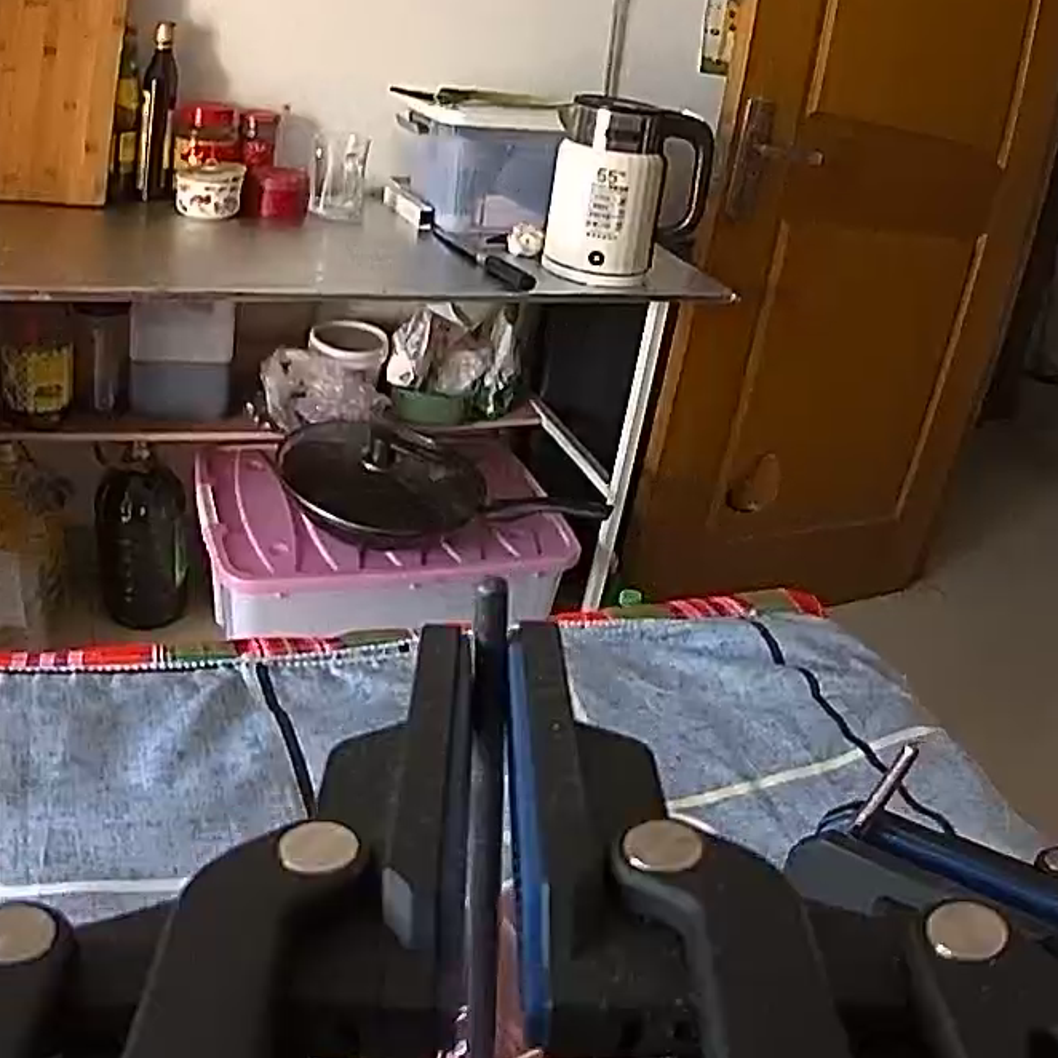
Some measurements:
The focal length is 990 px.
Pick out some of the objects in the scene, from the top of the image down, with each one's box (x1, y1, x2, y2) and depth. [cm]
1. dark glass bottle: [137, 21, 179, 201], 134.4 cm
2. white electric kettle: [542, 94, 714, 286], 125.5 cm
3. clear plastic container: [400, 97, 564, 230], 140.1 cm
4. clear plastic container: [129, 300, 237, 420], 143.5 cm
5. clear plastic container: [72, 302, 131, 416], 139.5 cm
6. black frying pan: [275, 419, 604, 548], 136.0 cm
7. pink plastic storage box: [195, 443, 579, 638], 129.5 cm
8. dark glass bottle: [94, 446, 192, 630], 152.2 cm

